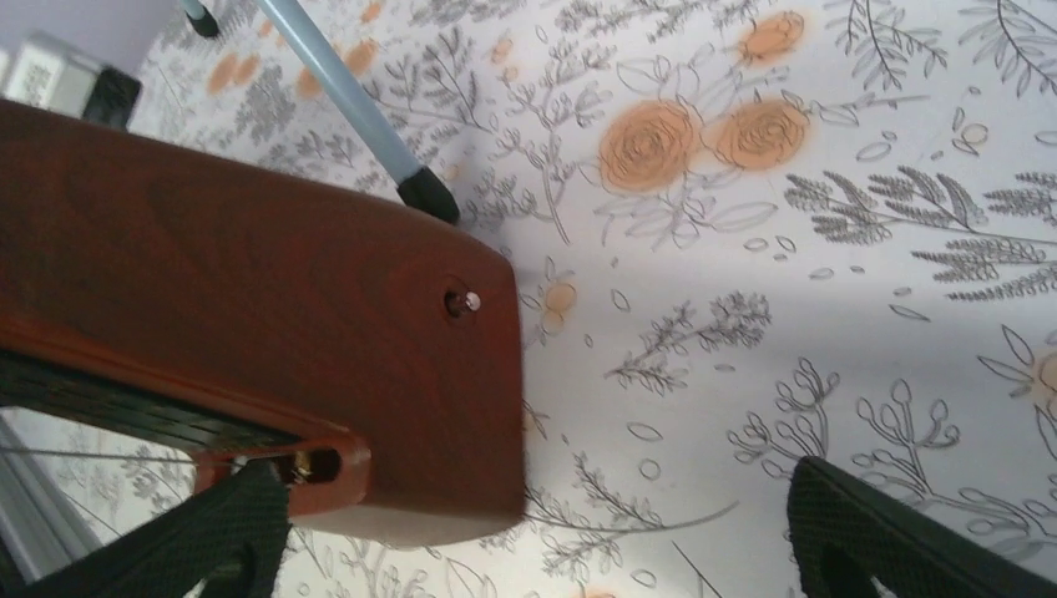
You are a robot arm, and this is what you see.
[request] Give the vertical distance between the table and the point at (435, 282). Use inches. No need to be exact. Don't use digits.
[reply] Two inches
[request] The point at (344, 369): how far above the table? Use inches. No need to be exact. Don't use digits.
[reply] Three inches
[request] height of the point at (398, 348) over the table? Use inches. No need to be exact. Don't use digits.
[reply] Two inches
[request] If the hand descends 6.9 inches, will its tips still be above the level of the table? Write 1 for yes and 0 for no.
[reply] 0
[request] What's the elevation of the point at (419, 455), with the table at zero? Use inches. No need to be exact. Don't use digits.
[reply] Two inches
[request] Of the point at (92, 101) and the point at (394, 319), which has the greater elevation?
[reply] The point at (92, 101)
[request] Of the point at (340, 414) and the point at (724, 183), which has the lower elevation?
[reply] The point at (724, 183)
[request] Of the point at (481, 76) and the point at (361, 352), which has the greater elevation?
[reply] The point at (361, 352)
